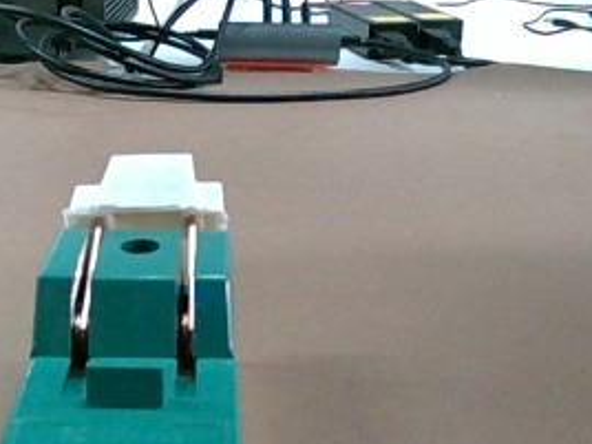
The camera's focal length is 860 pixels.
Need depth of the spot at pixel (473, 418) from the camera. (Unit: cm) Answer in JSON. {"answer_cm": 22.1}
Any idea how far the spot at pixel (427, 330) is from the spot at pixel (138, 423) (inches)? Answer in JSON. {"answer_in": 5.0}
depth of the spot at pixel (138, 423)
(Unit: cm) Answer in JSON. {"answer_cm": 15.7}
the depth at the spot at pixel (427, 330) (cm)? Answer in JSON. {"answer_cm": 26.3}
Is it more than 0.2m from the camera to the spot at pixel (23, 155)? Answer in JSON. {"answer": true}
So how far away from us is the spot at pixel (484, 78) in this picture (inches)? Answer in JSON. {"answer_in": 24.2}
